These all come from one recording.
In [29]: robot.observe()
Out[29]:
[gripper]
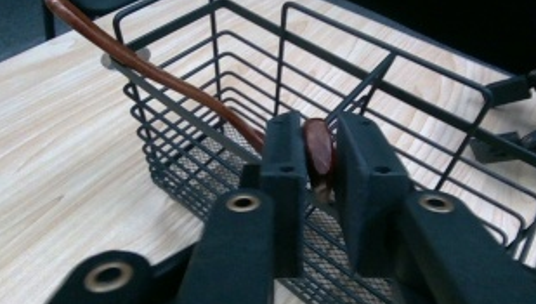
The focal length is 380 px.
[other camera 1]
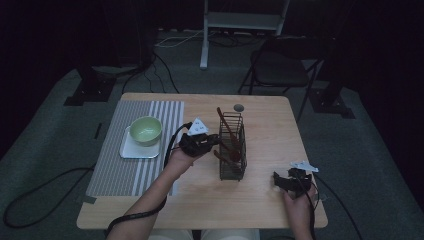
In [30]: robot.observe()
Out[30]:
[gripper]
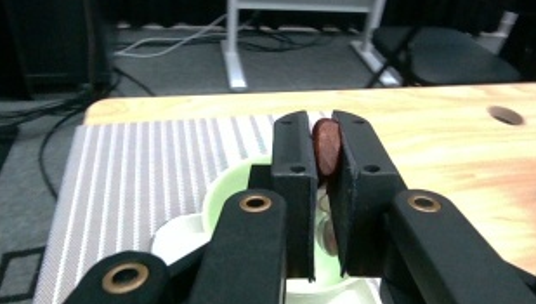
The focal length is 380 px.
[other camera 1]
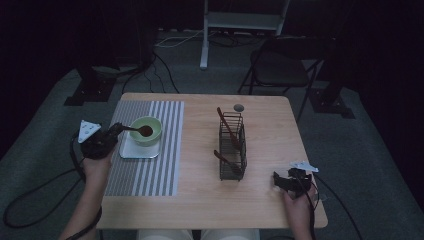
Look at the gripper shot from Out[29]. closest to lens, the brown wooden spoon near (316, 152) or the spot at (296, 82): brown wooden spoon near (316, 152)
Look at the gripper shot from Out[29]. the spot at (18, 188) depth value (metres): 0.29
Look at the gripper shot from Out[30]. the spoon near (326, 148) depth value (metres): 0.09
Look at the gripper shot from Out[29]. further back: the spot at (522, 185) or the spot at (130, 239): spot at (522, 185)
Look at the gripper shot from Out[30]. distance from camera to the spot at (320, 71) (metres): 1.87
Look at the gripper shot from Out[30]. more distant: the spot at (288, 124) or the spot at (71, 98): spot at (71, 98)
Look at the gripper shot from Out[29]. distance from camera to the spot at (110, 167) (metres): 0.30
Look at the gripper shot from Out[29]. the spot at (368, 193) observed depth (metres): 0.08
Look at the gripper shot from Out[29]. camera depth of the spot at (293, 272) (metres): 0.08
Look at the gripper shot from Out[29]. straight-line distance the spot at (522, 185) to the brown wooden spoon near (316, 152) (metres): 0.30
